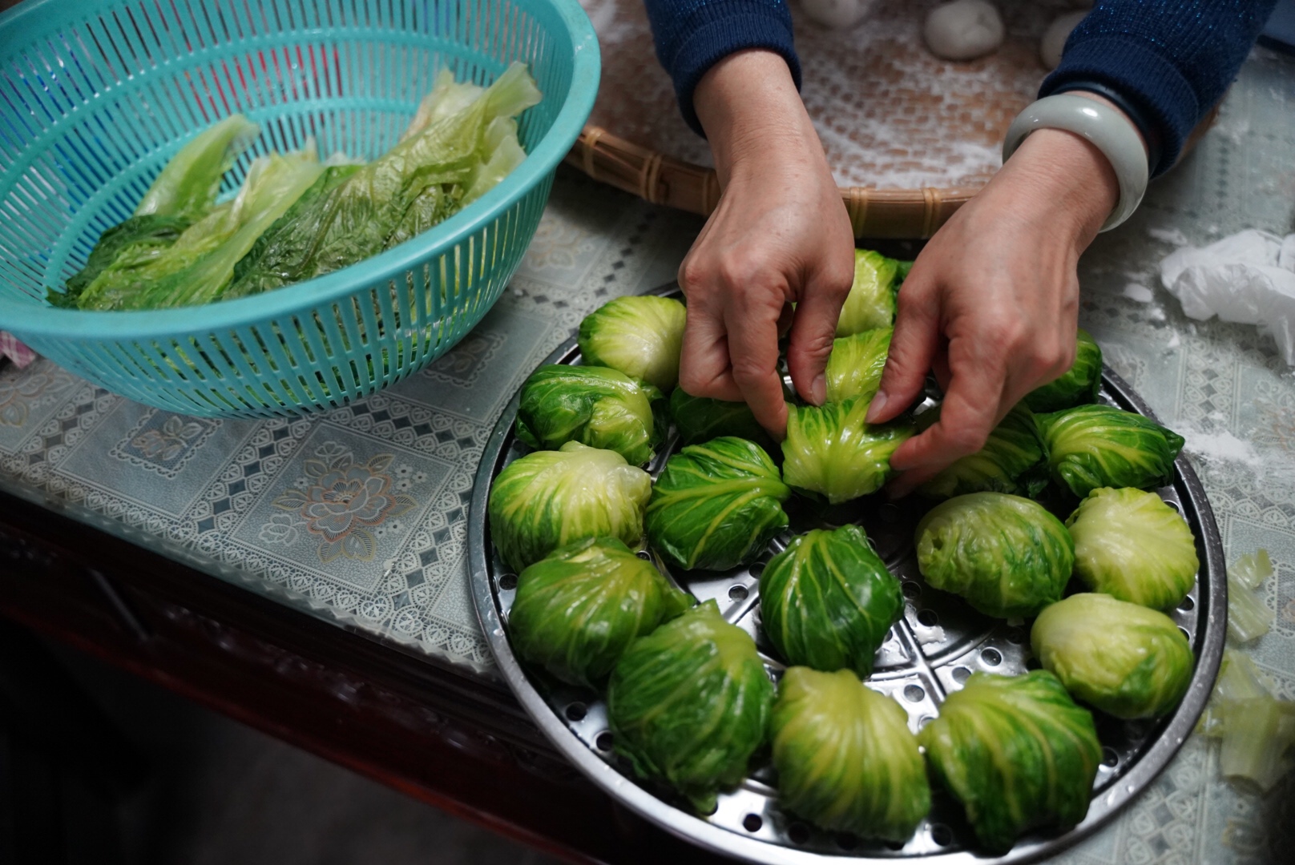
> So how far away from us is the lettuce leaf in basket located at (397,186) in this picture? Measure in centimetres.
53 cm.
> How wide does the jade bangle located at (1095,132) measure? Measure in centimetres.
6 cm.
> Tell me the width of the lettuce-wrapped dumpling located at (691,705) in the real world. Measure in centimetres.
6 cm.
